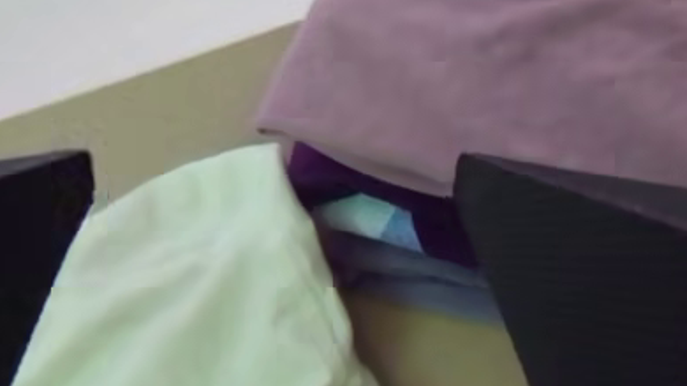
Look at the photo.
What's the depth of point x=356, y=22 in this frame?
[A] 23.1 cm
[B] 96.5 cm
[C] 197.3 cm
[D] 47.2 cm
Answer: A
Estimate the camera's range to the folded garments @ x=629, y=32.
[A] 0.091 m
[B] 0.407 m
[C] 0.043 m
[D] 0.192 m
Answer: D
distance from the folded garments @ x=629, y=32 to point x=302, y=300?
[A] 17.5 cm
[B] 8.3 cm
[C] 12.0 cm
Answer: A
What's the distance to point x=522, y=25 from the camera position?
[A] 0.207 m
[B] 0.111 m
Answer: A
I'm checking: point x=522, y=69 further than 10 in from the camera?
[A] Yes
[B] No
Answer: B
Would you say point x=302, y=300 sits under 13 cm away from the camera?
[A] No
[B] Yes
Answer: A
